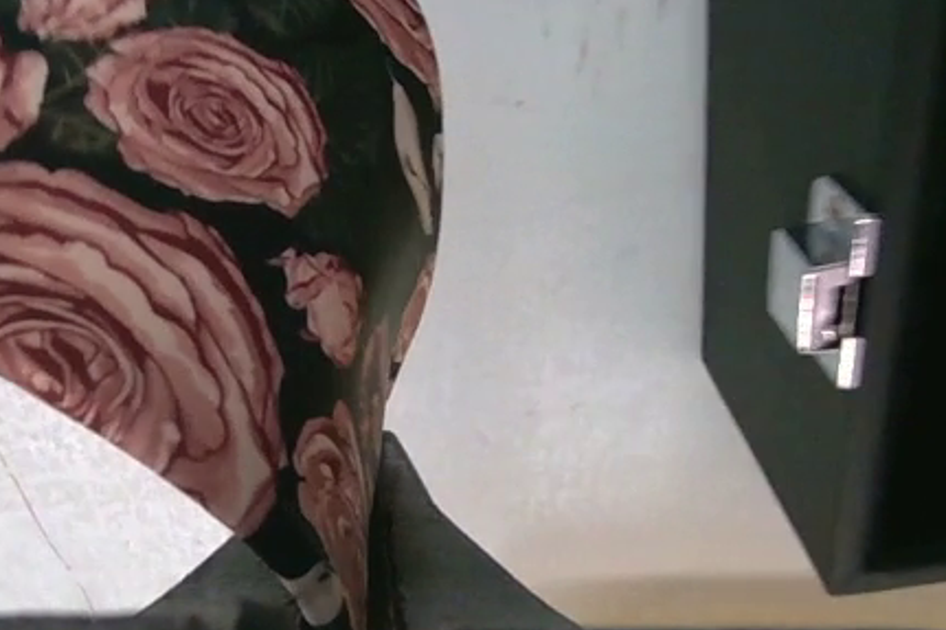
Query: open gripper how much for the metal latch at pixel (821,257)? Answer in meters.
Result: 0.015 meters
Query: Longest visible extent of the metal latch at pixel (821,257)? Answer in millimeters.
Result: 26 millimeters
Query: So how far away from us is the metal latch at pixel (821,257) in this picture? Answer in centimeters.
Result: 14.1 centimeters
